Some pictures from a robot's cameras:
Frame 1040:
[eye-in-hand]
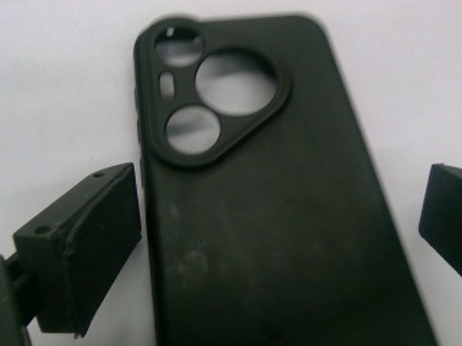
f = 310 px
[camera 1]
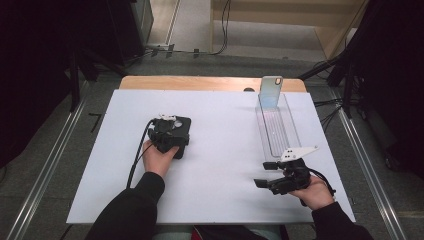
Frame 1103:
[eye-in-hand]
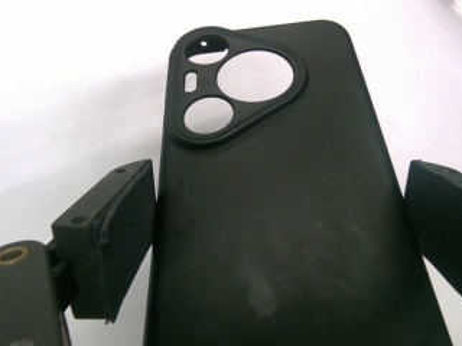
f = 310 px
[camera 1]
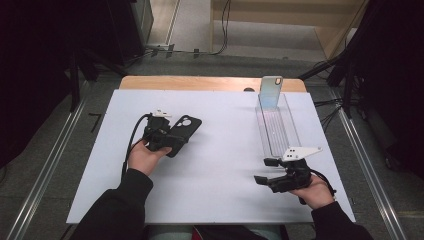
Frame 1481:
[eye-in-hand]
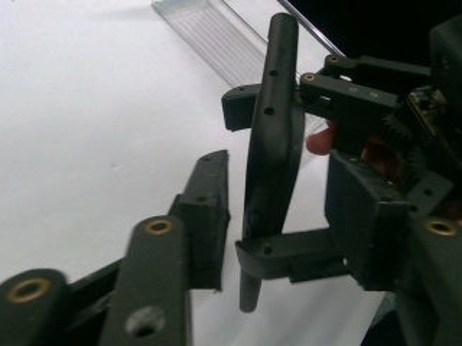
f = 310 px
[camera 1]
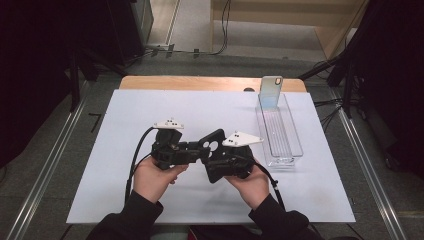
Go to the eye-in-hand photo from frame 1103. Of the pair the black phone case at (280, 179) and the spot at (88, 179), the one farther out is the spot at (88, 179).
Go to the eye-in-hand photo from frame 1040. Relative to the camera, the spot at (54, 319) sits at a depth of 6.4 centimeters.
